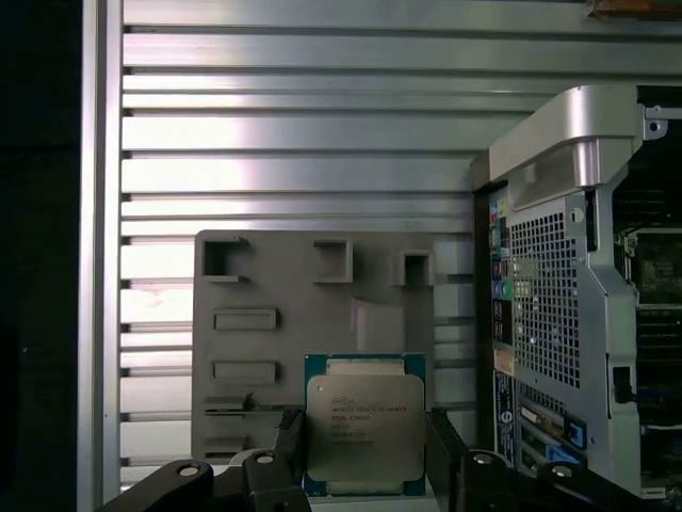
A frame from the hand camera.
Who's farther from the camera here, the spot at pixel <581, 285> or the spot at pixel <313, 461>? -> The spot at pixel <581, 285>.
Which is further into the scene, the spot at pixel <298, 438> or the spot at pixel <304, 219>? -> The spot at pixel <304, 219>.
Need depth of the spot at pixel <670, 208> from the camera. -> 39.1 centimetres.
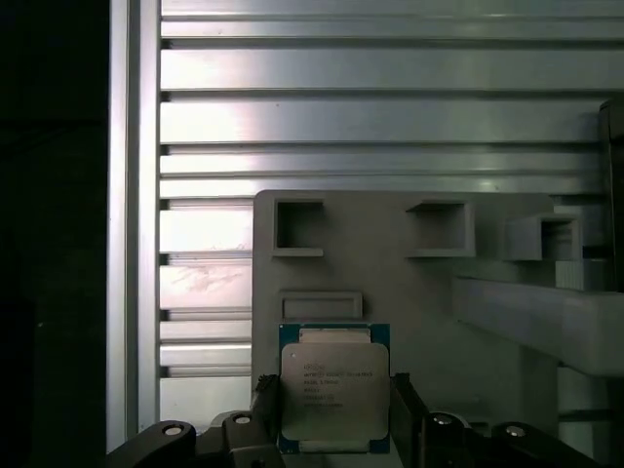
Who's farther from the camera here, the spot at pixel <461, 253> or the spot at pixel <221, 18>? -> The spot at pixel <221, 18>.
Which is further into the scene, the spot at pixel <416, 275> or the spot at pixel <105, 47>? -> The spot at pixel <105, 47>.
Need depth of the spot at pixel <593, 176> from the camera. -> 28.7 centimetres.
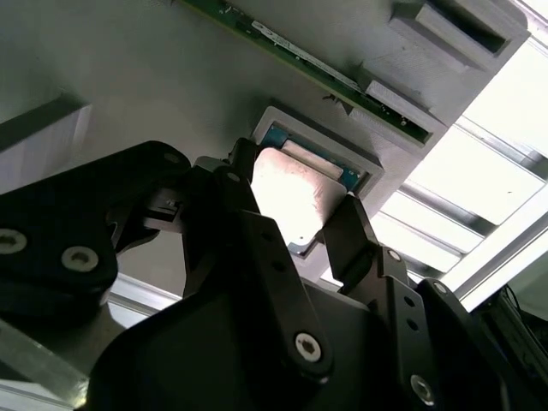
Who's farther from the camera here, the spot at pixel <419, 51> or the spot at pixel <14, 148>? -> The spot at pixel <419, 51>.
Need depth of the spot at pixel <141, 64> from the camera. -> 13.9 centimetres.
